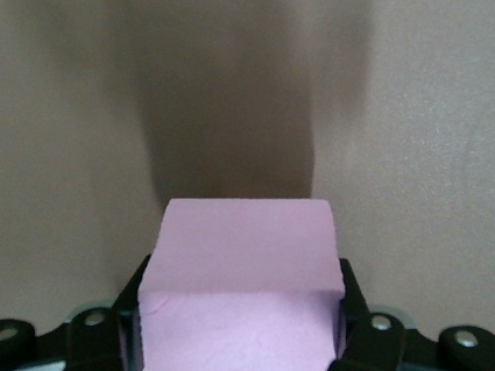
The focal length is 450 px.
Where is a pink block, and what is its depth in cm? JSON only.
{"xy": [242, 290], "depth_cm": 12.1}
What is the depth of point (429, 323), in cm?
21.8
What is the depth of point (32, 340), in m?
0.111
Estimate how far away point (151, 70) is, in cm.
19.0
